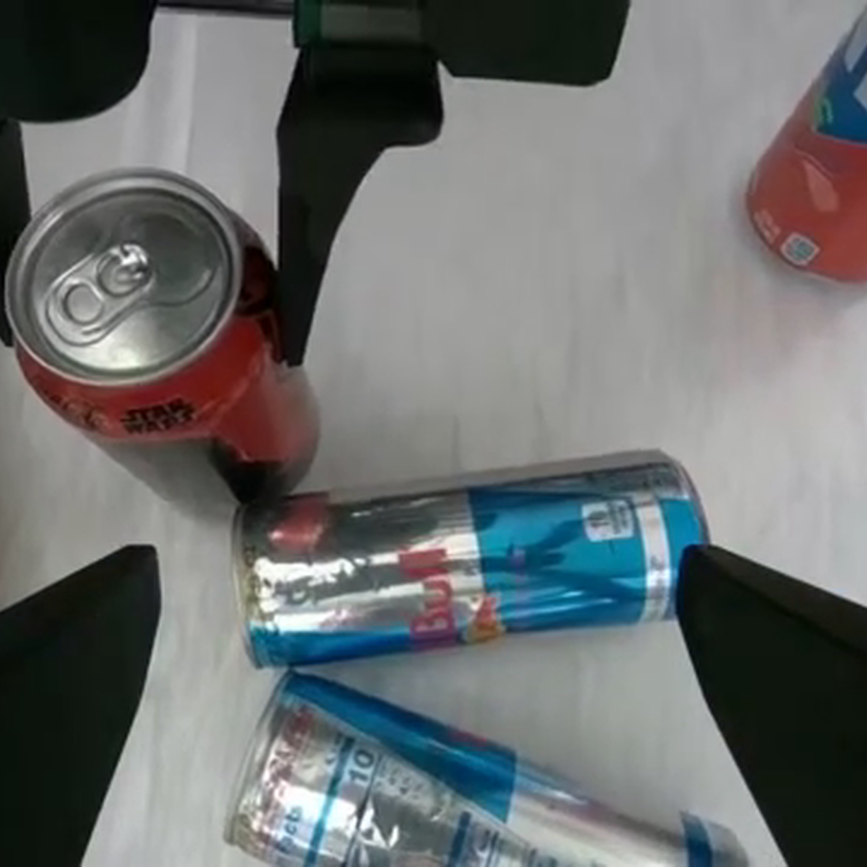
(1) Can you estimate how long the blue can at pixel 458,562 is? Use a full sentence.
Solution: Based on the photo, the length of the blue can at pixel 458,562 is estimated at 13.3 centimeters.
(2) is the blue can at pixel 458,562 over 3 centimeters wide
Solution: yes
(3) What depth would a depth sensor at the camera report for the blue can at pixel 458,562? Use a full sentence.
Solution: From the look of it, the blue can at pixel 458,562 is 21.9 centimeters from the camera.
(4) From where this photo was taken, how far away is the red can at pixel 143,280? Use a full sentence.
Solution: The distance from the camera to the red can at pixel 143,280 is 16.9 centimeters.
